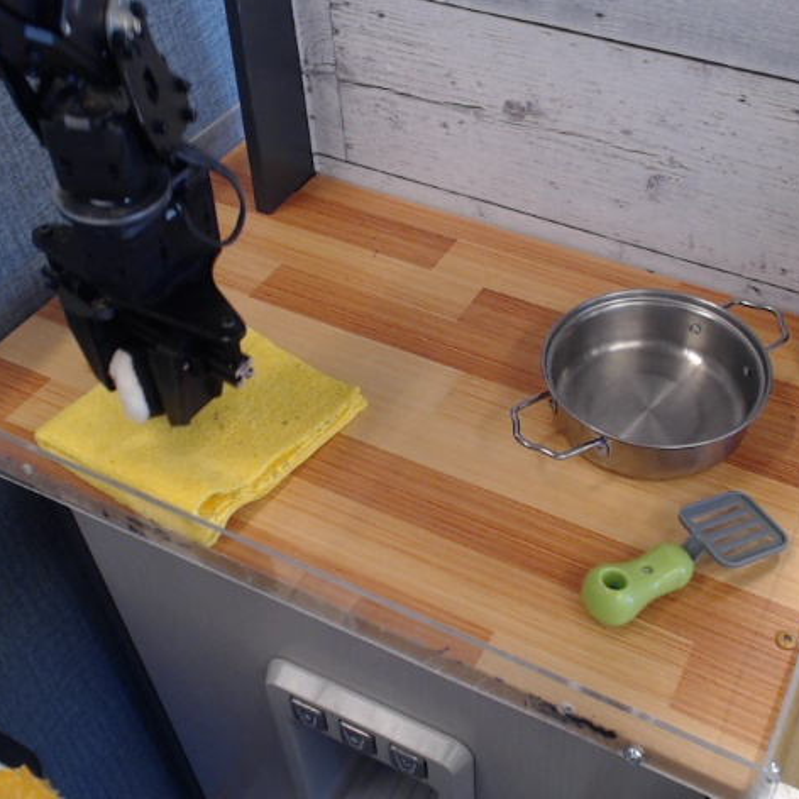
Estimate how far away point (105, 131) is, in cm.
33.4
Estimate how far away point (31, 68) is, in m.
0.312
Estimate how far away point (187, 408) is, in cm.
41.9
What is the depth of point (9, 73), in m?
0.322
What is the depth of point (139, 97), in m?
0.324
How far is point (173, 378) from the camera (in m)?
0.404
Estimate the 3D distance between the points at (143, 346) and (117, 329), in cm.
2.1
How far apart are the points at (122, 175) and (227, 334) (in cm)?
6.8
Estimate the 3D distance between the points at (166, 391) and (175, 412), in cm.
1.3
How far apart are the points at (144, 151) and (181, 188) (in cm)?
2.5
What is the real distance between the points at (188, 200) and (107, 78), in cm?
7.4
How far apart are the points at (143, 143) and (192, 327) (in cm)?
7.0
